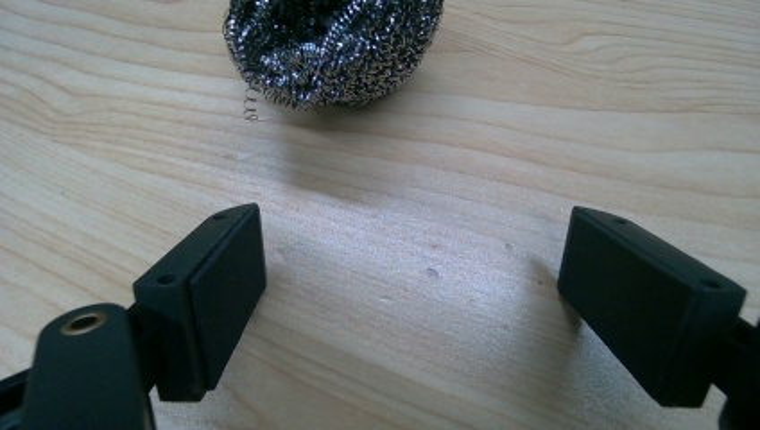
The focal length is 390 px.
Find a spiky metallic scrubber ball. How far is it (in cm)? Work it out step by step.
Location: (325, 52)
Opposite edges: (232, 54), (422, 54)
Span in the image = 422 − 232 = 190 px
Real span ≈ 4.8 cm
Distance from the camera = focal length × real span ÷ span in the image = 390 × 4.8 ÷ 190 = 9.9 cm
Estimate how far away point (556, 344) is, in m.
0.098
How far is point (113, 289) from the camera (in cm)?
10.3
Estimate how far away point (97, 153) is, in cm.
12.3
